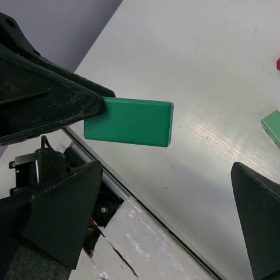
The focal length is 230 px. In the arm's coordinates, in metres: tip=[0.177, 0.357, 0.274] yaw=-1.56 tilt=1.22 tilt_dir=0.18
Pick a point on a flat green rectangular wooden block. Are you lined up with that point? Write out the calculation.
Flat green rectangular wooden block: pixel (129, 122)
Spot straight below the gripper: (238, 194)
Offset right in the picture ≈ -0.020 m
Offset up in the picture ≈ 0.029 m
Picture right, in the arm's axes = (cos(yaw), sin(yaw)) = (cos(-1.56), sin(-1.56)) = (0.011, -1.000)
Picture up, in the arm's axes = (-sin(yaw), cos(yaw)) = (1.000, 0.011)
Move = offset right · picture right + offset up · picture up = -0.020 · (0.011, -1.000) + 0.029 · (1.000, 0.011) = (0.029, 0.020) m
Goal = tip + move = (0.177, 0.357) + (0.029, 0.020) = (0.206, 0.377) m
Length of the move = √(0.029² + 0.020²) = 0.035 m
Lined up (within 0.02 m)? 0.035 ≥ 0.02, so no
